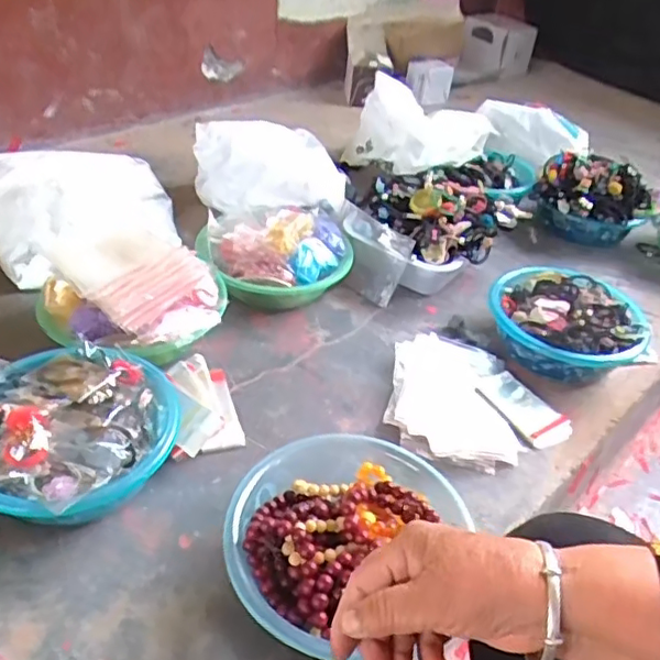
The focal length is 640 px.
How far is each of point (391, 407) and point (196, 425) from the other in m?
0.264

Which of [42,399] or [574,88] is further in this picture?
[574,88]

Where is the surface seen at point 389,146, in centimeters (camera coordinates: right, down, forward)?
(12.6, -38.6, 136.0)

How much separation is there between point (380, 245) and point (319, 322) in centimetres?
16.5

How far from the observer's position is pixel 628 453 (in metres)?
1.084

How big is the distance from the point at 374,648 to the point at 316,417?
0.486 meters

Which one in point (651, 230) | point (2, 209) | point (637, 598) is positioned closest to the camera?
point (637, 598)

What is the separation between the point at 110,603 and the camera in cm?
61.0

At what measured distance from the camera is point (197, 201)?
1.234 m

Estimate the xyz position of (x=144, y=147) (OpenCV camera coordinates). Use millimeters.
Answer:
(-433, -425, 1505)

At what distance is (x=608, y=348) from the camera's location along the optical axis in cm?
87.7

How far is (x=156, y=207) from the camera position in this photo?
3.897ft

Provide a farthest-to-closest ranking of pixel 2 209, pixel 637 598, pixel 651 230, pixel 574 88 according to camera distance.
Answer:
pixel 574 88, pixel 651 230, pixel 2 209, pixel 637 598

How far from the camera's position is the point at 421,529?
0.360 metres

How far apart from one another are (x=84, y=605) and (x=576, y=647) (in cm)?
46.3

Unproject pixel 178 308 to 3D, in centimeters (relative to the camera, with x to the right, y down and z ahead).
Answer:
(-19.6, -2.8, 83.5)

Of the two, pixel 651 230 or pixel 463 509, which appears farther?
pixel 651 230

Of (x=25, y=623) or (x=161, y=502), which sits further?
(x=161, y=502)

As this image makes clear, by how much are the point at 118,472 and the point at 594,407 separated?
64.2 centimetres

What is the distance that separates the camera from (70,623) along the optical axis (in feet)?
1.941

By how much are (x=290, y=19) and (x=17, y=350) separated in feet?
4.572

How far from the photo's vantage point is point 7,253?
3.098ft

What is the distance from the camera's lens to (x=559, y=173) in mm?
1222
